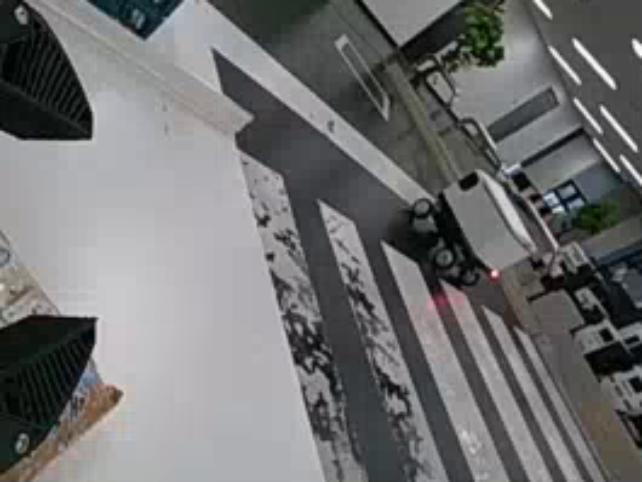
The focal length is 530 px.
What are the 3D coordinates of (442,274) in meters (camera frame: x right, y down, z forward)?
(0.982, 0.277, 4.475)

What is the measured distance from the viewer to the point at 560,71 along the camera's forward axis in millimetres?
12267

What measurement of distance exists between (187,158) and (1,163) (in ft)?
0.845

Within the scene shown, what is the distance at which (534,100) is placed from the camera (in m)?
13.081

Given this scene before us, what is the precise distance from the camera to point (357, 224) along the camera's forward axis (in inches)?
134.32

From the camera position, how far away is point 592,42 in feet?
27.586

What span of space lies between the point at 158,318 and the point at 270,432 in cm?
15.3

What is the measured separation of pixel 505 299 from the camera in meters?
6.147

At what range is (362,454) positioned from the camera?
81.39 inches

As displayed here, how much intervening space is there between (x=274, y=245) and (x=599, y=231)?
13.136 meters

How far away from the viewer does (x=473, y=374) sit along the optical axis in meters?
3.753

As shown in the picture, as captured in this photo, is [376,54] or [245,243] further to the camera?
[376,54]

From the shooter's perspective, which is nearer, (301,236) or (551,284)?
(301,236)

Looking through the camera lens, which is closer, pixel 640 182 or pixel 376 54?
pixel 376 54

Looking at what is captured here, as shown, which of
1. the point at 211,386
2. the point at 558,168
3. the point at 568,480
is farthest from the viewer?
the point at 558,168

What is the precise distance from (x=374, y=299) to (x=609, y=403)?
207.33 inches

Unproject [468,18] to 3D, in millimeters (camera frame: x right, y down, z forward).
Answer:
(2228, -3412, 8160)

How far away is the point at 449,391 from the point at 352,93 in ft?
11.043

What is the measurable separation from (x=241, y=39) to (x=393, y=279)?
1.905 metres

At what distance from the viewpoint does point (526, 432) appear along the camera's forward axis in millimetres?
4048

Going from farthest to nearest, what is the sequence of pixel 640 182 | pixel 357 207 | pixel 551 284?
pixel 640 182 > pixel 551 284 > pixel 357 207

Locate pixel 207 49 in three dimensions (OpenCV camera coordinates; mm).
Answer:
(-190, -318, 848)

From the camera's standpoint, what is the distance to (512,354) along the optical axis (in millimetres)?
4993
